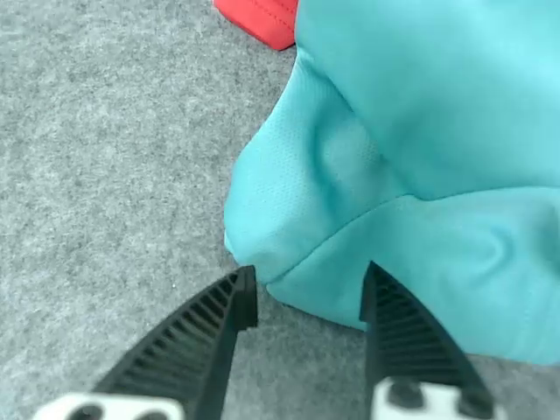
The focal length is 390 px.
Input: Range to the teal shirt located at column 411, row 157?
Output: I'd say 124mm.
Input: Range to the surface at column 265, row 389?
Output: I'd say 144mm.
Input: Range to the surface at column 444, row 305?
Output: I'd say 131mm.
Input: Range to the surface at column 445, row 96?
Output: I'd say 103mm.
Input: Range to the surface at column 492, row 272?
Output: I'd say 124mm.
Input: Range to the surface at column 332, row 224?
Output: I'd say 145mm.
